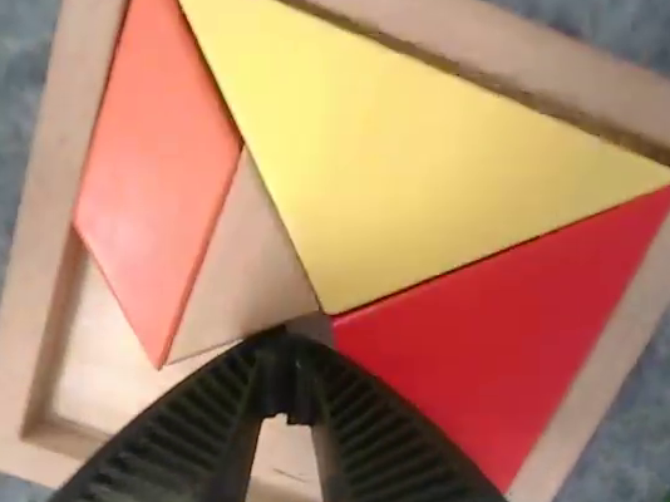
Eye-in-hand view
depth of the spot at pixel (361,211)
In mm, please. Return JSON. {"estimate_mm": 107}
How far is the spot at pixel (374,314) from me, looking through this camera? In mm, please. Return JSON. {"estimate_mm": 112}
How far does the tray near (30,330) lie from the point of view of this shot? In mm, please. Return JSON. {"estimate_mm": 117}
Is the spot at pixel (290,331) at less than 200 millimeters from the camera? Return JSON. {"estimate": true}
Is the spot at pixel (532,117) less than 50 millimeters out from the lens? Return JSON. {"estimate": false}
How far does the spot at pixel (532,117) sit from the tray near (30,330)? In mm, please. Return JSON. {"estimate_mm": 107}
